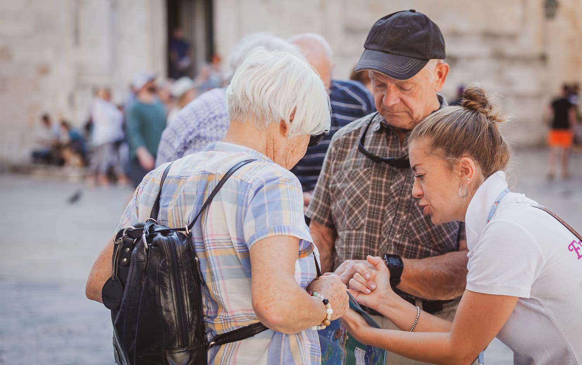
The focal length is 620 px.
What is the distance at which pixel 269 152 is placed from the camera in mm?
1876

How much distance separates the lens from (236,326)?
69.1 inches

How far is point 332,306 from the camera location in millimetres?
1818

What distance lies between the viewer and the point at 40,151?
15.7m

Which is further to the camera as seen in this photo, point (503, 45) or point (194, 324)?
point (503, 45)

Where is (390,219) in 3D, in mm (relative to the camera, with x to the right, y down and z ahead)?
(419, 155, 2602)

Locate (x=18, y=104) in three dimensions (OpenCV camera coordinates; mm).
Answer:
(-7122, -2046, 16094)

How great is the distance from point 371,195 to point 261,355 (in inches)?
42.8

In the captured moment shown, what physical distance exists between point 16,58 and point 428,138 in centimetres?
1614

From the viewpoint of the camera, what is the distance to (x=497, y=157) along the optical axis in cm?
212

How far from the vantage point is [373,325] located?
7.11 ft

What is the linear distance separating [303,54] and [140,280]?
7.26ft

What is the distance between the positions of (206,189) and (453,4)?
52.4 feet

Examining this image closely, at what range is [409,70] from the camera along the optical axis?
247cm

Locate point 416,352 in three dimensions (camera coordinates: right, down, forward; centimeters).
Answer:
(43, 58, 209)

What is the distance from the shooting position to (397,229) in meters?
2.58

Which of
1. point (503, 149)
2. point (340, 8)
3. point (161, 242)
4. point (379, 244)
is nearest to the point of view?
point (161, 242)

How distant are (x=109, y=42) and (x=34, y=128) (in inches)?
124

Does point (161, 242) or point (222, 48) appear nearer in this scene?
point (161, 242)

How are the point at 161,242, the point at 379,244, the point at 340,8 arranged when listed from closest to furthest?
the point at 161,242, the point at 379,244, the point at 340,8

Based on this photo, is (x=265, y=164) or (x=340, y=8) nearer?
(x=265, y=164)

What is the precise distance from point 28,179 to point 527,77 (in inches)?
518

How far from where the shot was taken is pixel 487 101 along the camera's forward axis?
223 cm
